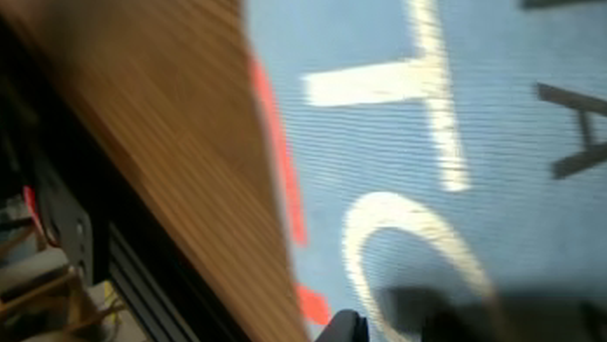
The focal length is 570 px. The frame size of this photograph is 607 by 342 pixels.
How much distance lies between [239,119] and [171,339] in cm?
14.1

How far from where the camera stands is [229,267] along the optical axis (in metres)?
0.27

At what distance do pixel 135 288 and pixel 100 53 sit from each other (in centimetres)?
12.8

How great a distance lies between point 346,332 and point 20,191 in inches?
13.08

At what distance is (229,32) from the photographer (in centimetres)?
21.2

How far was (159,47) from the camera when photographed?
0.26 metres

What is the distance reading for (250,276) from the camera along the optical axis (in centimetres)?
26.1

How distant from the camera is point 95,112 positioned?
339mm

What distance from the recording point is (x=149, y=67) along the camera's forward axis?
0.27m

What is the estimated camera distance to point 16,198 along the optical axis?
370mm

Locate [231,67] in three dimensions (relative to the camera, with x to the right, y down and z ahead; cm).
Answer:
(-2.6, -3.9, 21.8)

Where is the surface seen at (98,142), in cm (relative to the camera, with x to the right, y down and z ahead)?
(-11.7, -1.8, 35.0)

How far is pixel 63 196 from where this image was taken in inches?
13.10

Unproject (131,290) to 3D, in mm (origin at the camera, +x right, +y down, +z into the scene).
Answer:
(-92, 65, 335)

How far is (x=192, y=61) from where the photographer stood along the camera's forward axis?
0.782 feet
